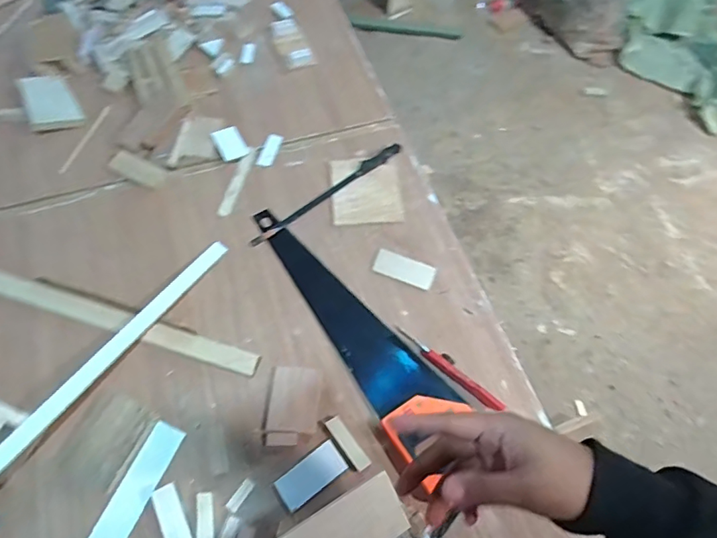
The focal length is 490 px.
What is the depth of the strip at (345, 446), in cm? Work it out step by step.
Edge pixels: (329, 418), (366, 468)
True size ≈ 8.1 cm
Apparent size = √((366 - 329)² + (468 - 418)²) = 62 px
Depth = focal length × true size / apparent size = 490 × 8.1 / 62 = 64.0 cm
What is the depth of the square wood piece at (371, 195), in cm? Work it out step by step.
Edge pixels: (330, 198), (402, 198)
True size ≈ 12.4 cm
Apparent size = 402 - 330 = 72 px
Depth = focal length × true size / apparent size = 490 × 12.4 / 72 = 84.4 cm
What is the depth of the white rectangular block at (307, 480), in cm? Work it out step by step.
Edge pixels: (280, 499), (339, 451)
True size ≈ 9.7 cm
Apparent size = √((339 - 280)² + (499 - 451)²) = 76 px
Depth = focal length × true size / apparent size = 490 × 9.7 / 76 = 62.5 cm
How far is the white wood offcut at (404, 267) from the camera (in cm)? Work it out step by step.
Edge pixels: (375, 258), (433, 280)
True size ≈ 9.9 cm
Apparent size = √((433 - 375)² + (280 - 258)²) = 62 px
Depth = focal length × true size / apparent size = 490 × 9.9 / 62 = 78.2 cm
